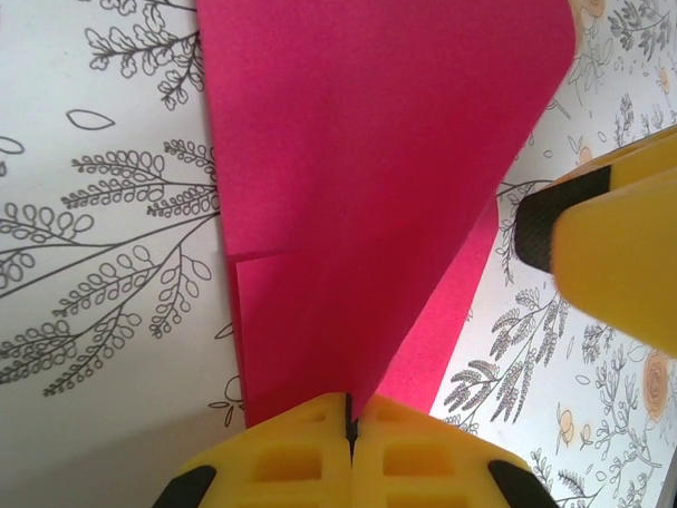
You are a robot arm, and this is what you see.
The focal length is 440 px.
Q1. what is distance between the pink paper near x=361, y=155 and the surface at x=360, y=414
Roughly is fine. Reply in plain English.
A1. Best guess: 59 millimetres.

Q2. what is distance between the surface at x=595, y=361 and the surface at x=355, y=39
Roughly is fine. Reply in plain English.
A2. Best guess: 174 millimetres.

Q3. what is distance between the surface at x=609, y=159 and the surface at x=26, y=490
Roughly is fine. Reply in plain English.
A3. Best guess: 138 millimetres.

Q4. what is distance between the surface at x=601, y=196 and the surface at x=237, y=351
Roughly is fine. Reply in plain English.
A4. Best guess: 72 millimetres.

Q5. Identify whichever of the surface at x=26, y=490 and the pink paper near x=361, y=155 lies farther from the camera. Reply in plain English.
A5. The pink paper near x=361, y=155, I'd say.

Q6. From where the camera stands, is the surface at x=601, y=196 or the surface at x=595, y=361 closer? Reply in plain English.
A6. It looks like the surface at x=601, y=196 is nearer.

